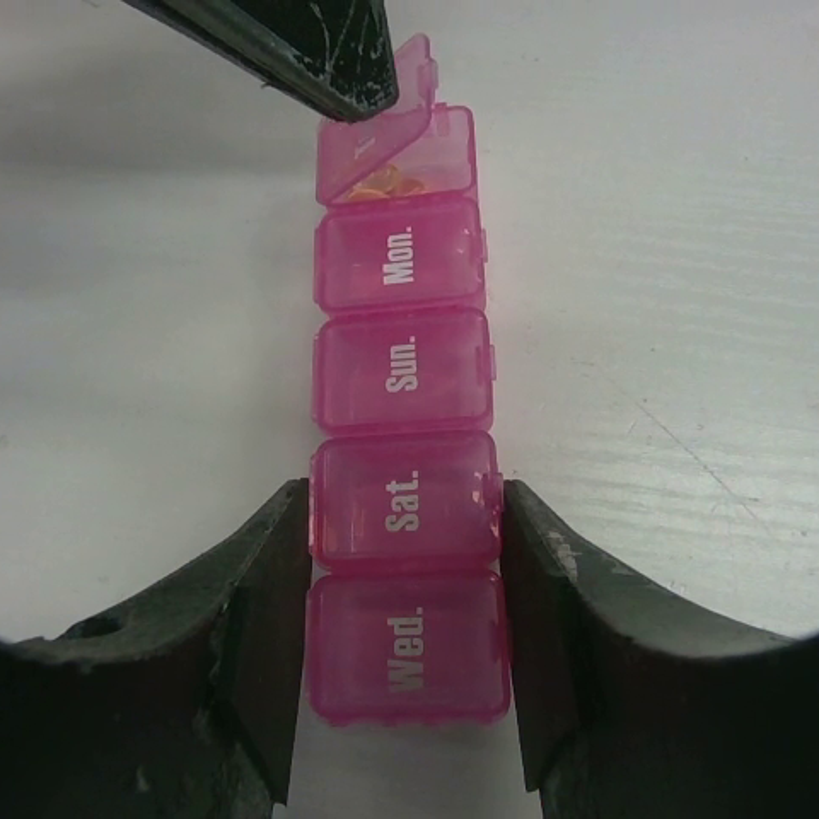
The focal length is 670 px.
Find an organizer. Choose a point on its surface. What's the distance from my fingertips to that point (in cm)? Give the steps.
Where the fingertips would meet: at (407, 494), depth ≈ 14.9 cm
Organizer: at (401, 649), depth ≈ 12.6 cm
Forward = object depth − fingertip depth = 12.6 − 14.9 = -2.3 cm
Right of the fingertips ≈ -0.1 cm
Down from the fingertips ≈ 2.6 cm
Total distance = √(forward² + right² + down²) = √((-2.3)² + (-0.1)² + 2.6²) = 3.5 cm
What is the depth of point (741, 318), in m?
0.16
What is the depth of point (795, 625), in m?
0.14
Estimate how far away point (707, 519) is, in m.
0.15
